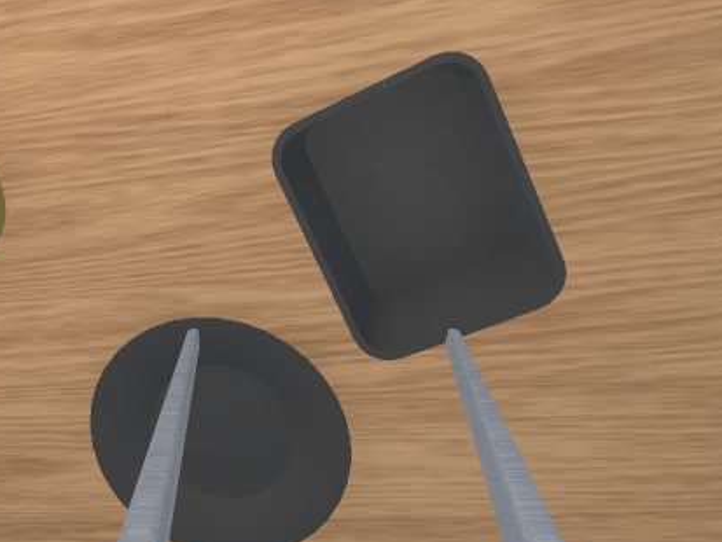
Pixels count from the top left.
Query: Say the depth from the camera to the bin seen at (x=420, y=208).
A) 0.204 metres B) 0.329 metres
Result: B
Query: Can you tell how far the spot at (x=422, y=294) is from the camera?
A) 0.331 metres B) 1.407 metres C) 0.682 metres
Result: A
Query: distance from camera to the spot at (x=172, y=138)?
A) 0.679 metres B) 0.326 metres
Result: B
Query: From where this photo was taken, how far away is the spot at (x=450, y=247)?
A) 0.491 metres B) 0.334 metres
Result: B
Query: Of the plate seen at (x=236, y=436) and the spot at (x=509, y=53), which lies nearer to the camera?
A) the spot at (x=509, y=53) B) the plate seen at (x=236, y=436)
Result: A
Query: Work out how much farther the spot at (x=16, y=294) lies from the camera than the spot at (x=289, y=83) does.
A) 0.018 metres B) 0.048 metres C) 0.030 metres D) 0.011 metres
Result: B
